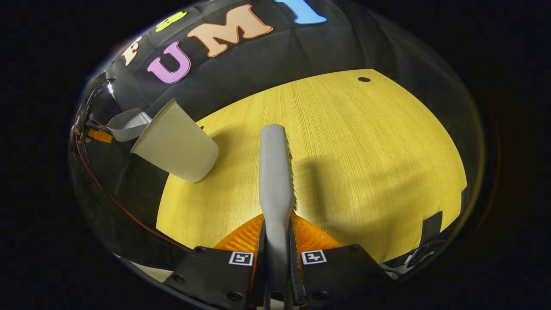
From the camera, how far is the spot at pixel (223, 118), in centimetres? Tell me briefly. Looking through the camera, the spot at pixel (223, 118) is about 59.2 cm away.
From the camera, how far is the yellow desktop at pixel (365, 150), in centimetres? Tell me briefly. Looking through the camera, the yellow desktop at pixel (365, 150) is about 24.9 cm away.
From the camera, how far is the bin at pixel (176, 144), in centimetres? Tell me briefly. Looking through the camera, the bin at pixel (176, 144) is about 28.8 cm away.
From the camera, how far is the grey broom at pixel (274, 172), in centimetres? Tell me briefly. Looking through the camera, the grey broom at pixel (274, 172) is about 13.3 cm away.
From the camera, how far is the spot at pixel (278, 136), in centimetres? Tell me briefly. Looking through the camera, the spot at pixel (278, 136) is about 15.5 cm away.
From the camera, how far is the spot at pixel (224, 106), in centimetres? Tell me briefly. Looking through the camera, the spot at pixel (224, 106) is about 71.8 cm away.
